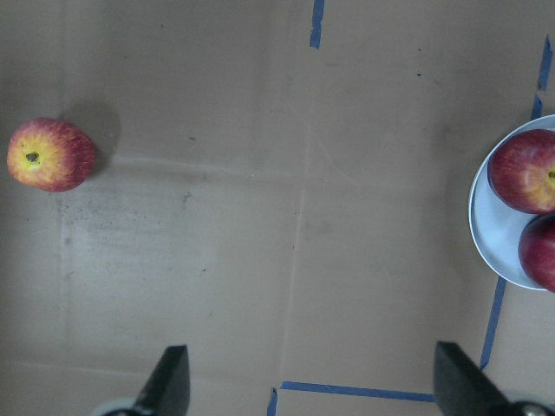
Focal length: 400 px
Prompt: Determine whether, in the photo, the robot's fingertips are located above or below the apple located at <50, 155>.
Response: below

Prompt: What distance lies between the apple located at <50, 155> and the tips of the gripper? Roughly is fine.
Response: ~31 cm

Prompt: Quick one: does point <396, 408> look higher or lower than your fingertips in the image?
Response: lower

